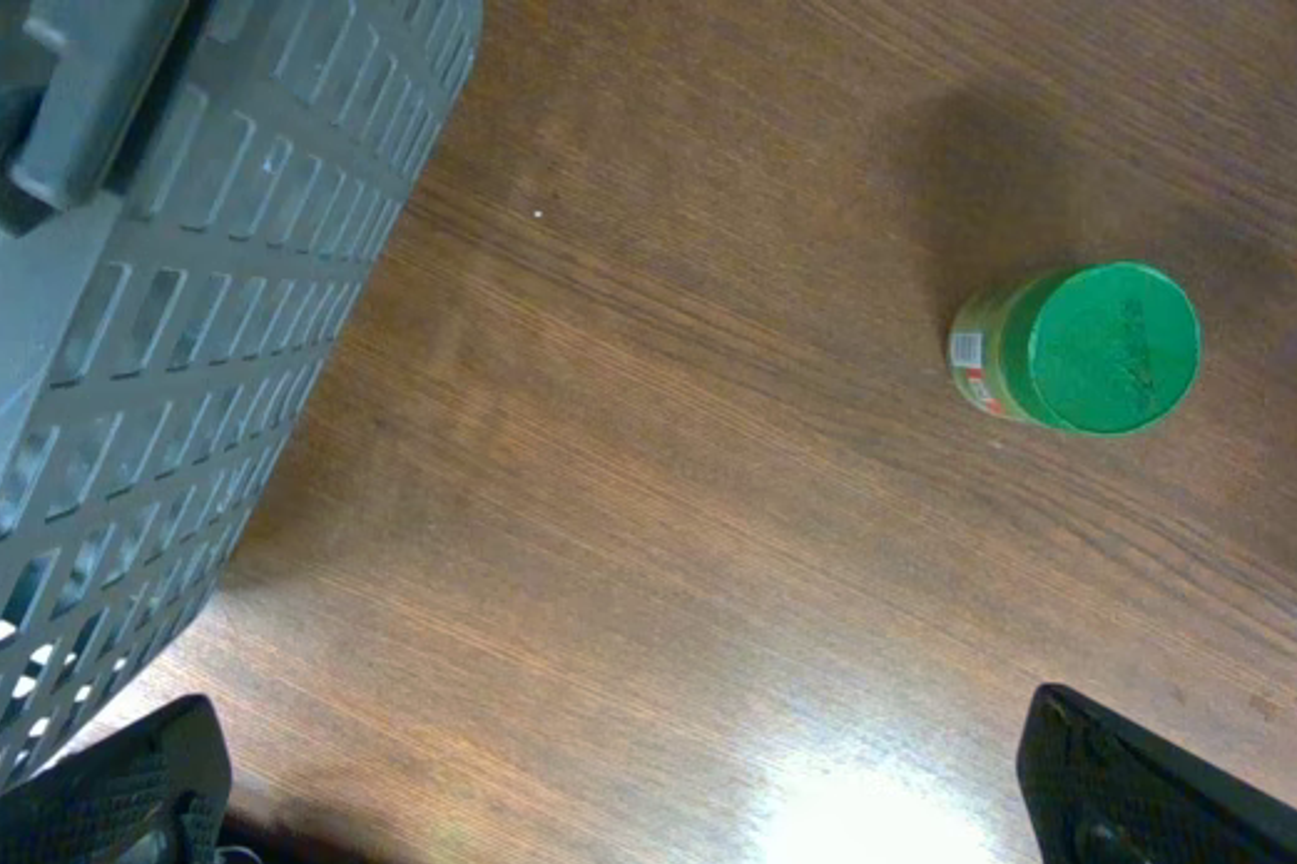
### What does the green-lidded jar measure across? No need to be exact.
6cm

### whats closer to the camera the grey slotted basket or the green-lidded jar
the grey slotted basket

